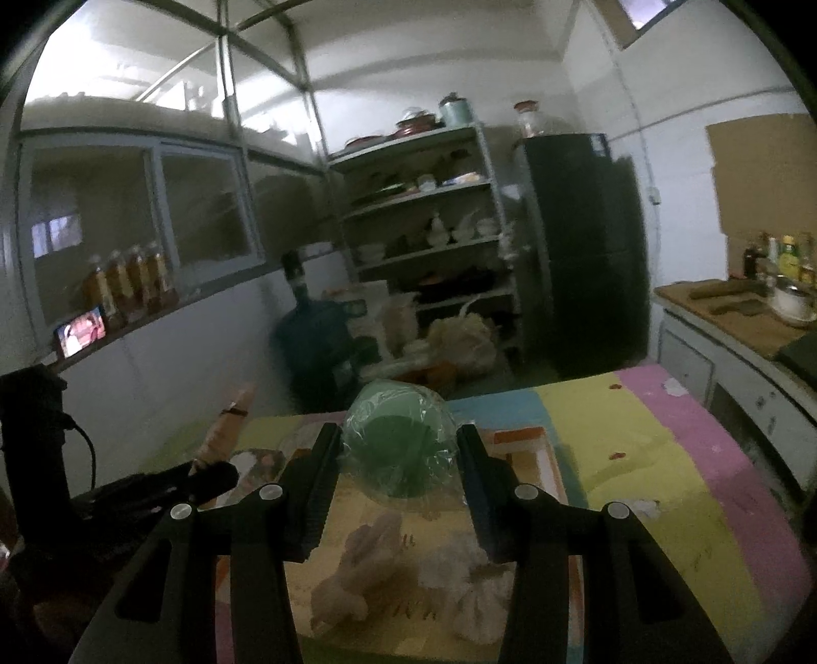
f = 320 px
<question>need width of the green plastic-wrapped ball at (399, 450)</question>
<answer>Roughly 4.0 cm.</answer>
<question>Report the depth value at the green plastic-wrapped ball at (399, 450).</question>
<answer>Roughly 10.4 cm.</answer>
